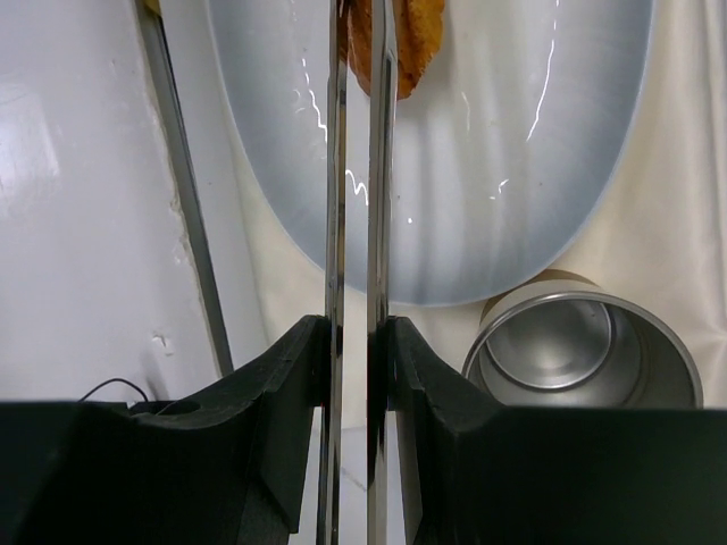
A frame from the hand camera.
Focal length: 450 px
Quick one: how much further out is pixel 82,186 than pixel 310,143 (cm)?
Around 5.8 centimeters

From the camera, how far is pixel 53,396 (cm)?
Around 33.8 centimeters

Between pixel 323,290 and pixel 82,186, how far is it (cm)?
Around 18.4 centimeters

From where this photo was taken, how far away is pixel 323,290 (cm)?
Around 25.5 centimeters

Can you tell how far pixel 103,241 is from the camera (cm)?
Around 29.8 centimeters

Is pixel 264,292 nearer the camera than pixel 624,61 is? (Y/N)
N

